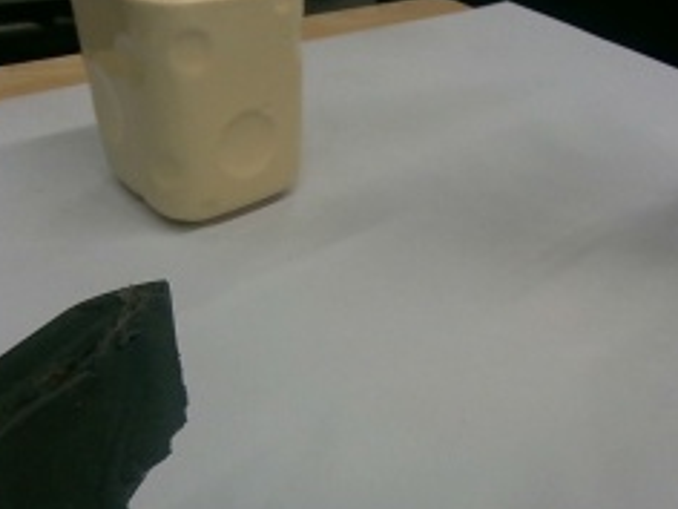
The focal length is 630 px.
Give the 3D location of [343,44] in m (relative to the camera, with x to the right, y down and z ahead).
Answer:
(0.006, -0.178, 0.545)

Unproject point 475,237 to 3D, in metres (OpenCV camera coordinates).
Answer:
(0.074, -0.009, 0.332)

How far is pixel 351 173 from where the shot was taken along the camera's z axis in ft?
1.235

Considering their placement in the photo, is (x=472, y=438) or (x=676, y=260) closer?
(x=472, y=438)

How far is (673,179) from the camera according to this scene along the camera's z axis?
0.398 meters

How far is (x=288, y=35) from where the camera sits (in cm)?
29.6

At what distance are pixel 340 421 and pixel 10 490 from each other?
18.0 centimetres

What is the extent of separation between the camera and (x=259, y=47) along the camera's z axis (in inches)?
11.30

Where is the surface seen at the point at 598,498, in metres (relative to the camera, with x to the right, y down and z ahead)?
(0.093, 0.088, 0.210)

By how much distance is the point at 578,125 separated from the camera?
0.454 m

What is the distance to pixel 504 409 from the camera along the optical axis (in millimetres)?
241

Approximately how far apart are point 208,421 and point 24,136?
239 mm

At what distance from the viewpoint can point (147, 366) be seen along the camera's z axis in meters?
0.082

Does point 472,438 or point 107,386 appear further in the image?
point 472,438

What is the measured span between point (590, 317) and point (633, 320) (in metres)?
0.022

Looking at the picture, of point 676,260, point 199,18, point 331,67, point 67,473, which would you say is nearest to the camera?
point 67,473

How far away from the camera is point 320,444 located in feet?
0.742

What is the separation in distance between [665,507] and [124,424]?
0.675 feet

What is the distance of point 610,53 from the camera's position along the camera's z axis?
58.3cm

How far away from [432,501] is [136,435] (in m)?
0.154

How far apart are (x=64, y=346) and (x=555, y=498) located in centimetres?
19.0

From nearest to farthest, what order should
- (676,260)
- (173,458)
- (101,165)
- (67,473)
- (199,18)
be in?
(67,473) < (173,458) < (199,18) < (676,260) < (101,165)

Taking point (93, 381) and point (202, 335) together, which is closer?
point (93, 381)
